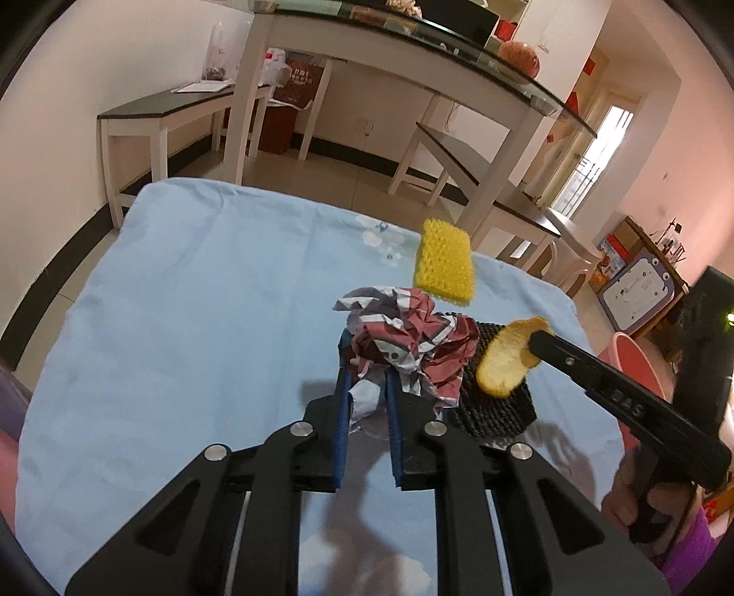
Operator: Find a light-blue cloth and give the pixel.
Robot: (184,298)
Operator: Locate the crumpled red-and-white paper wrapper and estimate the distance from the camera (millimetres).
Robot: (404,339), 116 millimetres
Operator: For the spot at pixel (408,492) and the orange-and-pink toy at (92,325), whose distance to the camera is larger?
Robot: I can't see the orange-and-pink toy here.
